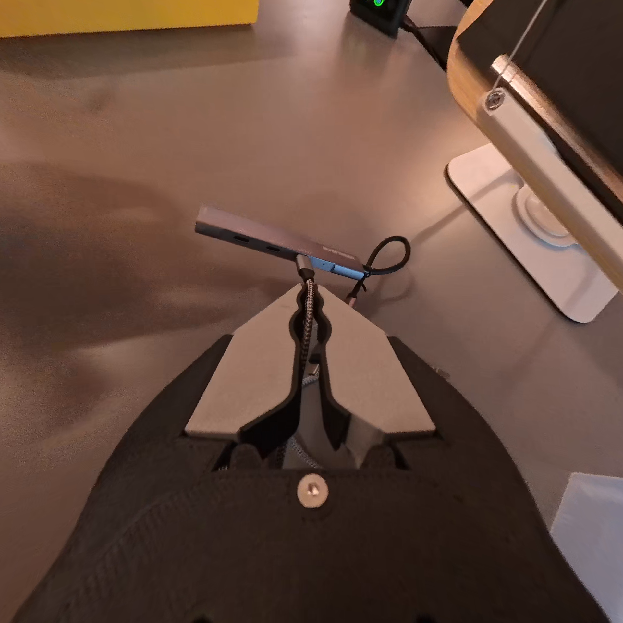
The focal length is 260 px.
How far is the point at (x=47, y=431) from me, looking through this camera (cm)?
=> 14.6 cm
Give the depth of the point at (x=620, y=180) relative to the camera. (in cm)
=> 17.7 cm
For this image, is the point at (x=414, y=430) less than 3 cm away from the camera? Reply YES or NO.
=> NO
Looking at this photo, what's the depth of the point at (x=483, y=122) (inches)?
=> 8.2 in
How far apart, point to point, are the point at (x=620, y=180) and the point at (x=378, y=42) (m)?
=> 0.351 m
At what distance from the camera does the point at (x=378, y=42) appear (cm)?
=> 35.6 cm
